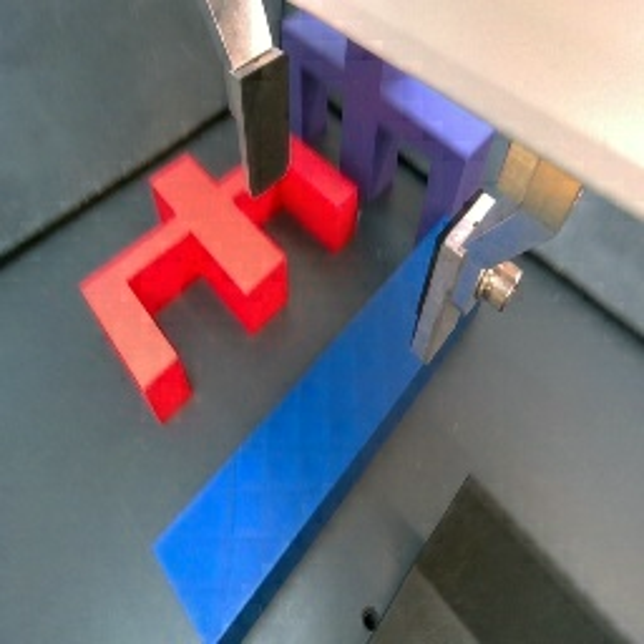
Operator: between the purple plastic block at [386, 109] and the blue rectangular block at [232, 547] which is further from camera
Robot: The purple plastic block.
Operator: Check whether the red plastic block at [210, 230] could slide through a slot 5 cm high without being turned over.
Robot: Yes.
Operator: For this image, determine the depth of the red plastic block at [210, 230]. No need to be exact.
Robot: 24 cm.
